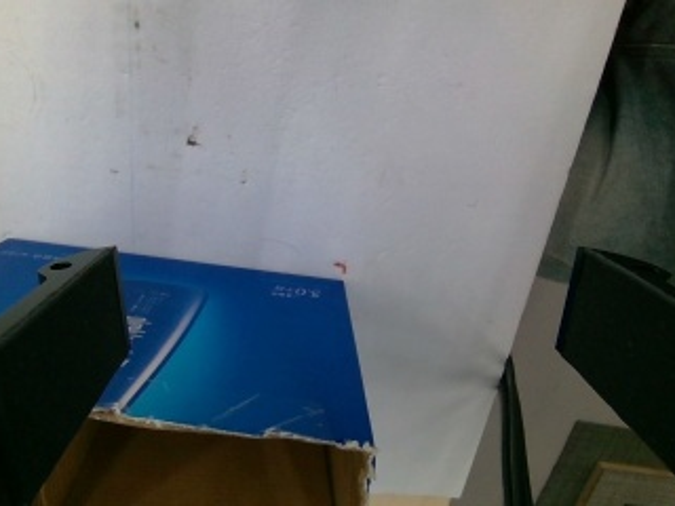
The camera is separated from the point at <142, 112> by 287 mm.
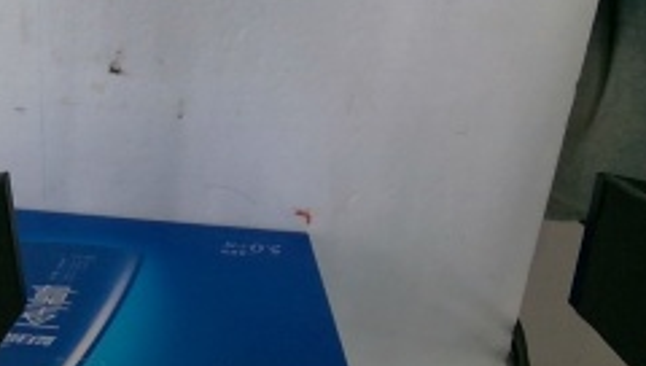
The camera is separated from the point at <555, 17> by 335 mm.
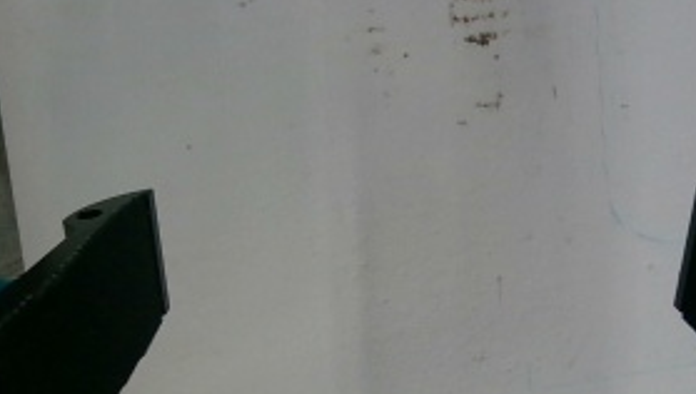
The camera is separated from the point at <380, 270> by 282 mm.
